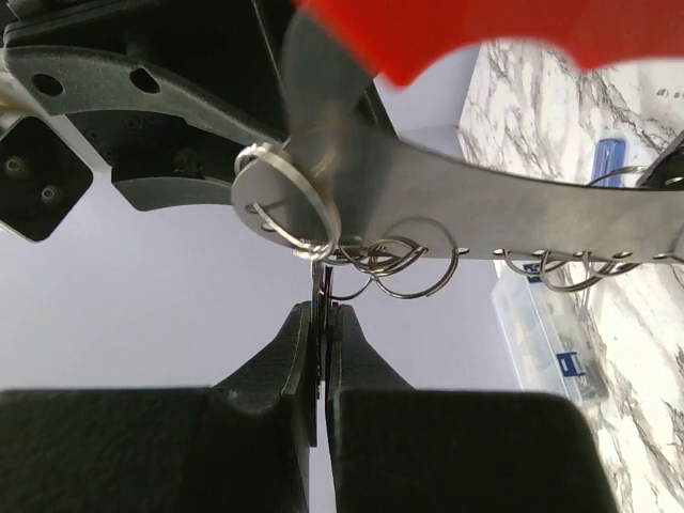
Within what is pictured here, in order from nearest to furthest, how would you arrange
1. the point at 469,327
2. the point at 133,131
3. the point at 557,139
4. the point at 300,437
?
the point at 300,437 → the point at 133,131 → the point at 557,139 → the point at 469,327

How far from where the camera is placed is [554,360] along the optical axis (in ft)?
1.549

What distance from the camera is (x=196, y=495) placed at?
0.115 ft

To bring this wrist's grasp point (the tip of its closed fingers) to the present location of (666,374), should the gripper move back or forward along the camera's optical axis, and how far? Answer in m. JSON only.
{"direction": "forward", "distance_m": 0.215}

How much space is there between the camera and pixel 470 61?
2.489ft

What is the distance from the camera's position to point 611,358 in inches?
17.27

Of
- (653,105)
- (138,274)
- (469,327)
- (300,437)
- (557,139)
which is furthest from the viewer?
(138,274)

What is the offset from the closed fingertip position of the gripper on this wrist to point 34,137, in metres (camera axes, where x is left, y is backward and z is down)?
(0.118, -0.017, -0.069)

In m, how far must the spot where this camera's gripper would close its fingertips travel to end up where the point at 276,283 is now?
0.617

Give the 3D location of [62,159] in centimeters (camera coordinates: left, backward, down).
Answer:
(12.1, -17.8, -4.4)

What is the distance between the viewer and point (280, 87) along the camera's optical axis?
4.85 inches

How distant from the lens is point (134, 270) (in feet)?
2.514

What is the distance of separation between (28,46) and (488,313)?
2.331 feet

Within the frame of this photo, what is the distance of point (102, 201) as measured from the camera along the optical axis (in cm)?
82.7

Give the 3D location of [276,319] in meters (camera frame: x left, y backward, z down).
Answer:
(0.120, -0.728, 0.100)

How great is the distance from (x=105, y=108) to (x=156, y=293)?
2.219 ft

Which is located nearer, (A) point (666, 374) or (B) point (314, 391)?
(B) point (314, 391)

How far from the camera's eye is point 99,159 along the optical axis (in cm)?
17.1

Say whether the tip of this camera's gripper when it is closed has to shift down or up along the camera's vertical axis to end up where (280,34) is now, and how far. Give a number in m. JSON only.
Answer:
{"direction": "up", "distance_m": 0.087}

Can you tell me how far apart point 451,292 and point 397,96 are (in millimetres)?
399

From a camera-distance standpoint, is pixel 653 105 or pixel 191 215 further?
pixel 191 215

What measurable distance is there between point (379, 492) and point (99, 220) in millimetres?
922

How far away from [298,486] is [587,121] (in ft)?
1.605

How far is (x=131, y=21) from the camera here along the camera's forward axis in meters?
0.125

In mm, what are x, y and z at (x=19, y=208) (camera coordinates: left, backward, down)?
(132, -168, -21)

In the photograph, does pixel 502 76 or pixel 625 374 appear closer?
pixel 625 374

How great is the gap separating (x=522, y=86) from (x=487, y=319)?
37.2cm
